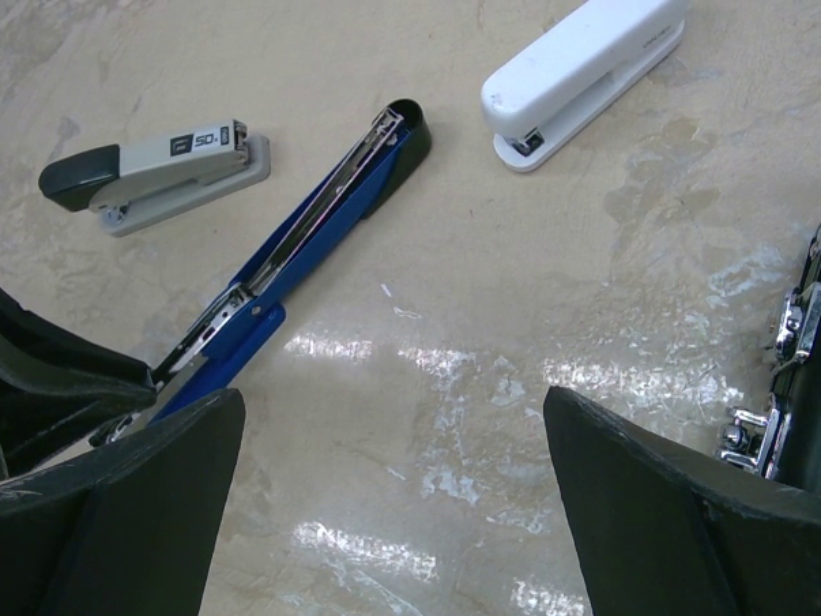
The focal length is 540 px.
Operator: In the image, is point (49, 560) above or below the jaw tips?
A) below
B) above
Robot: A
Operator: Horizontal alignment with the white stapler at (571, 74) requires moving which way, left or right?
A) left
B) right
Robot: B
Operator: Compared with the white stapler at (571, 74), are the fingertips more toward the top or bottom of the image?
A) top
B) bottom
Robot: B
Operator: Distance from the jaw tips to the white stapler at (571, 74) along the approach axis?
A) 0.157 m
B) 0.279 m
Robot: A
